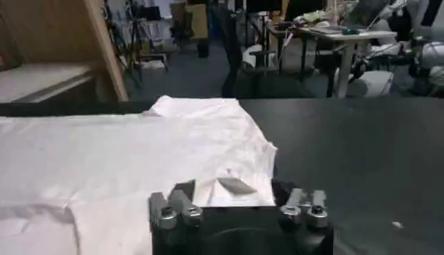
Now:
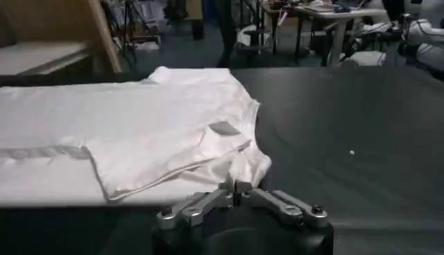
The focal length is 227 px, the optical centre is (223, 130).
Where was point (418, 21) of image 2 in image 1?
[432, 44]
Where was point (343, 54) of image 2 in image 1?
[352, 75]
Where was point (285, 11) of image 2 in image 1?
[291, 32]
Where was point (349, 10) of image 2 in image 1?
[358, 33]
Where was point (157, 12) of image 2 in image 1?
[164, 32]
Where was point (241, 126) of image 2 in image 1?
[256, 178]
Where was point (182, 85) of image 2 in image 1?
[185, 119]
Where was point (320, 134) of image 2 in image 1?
[350, 191]
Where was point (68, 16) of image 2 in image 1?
[74, 39]
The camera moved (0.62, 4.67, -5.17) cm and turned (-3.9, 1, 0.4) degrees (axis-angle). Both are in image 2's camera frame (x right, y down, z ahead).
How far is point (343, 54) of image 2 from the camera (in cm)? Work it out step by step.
Match in image 1: (352, 75)
Lens distortion: small
Corrected for the turn = (352, 75) rotated by (3.9, -1, -0.4) degrees = (349, 58)
Shift in x = 349 - 343 = 6 px, too small to triangulate
Estimated depth: about 178.5 cm
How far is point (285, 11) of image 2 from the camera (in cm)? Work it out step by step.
Match in image 1: (291, 32)
Lens distortion: small
Corrected for the turn = (291, 32) rotated by (3.9, -1, -0.4) degrees = (288, 13)
Shift in x = 288 - 285 = 3 px, too small to triangulate
Estimated depth: about 202.3 cm
